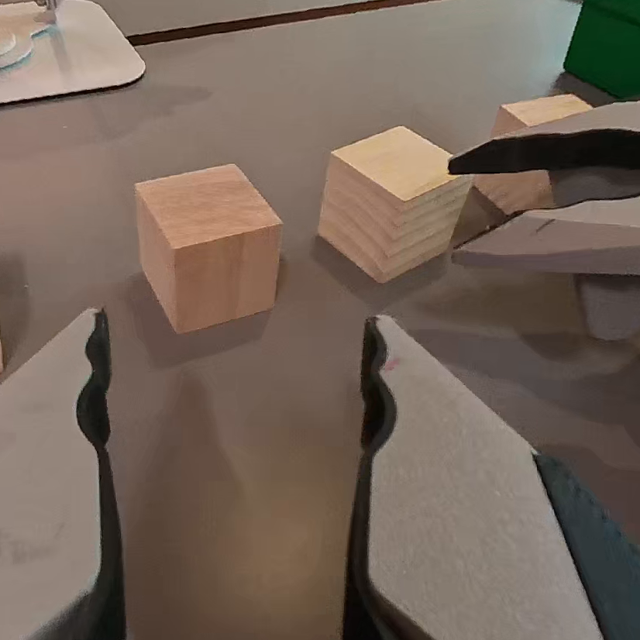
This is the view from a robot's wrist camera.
The point at (x=445, y=25) sits 60 centimetres from the camera.
Taking depth into account, the point at (x=483, y=483) and the point at (x=422, y=309) are 24 centimetres apart.
As for the point at (x=422, y=309) and the point at (x=473, y=526), the farther away is the point at (x=422, y=309).
Comparing how far the point at (x=629, y=355) and the point at (x=429, y=395) are from the camera, the nearer is the point at (x=429, y=395).
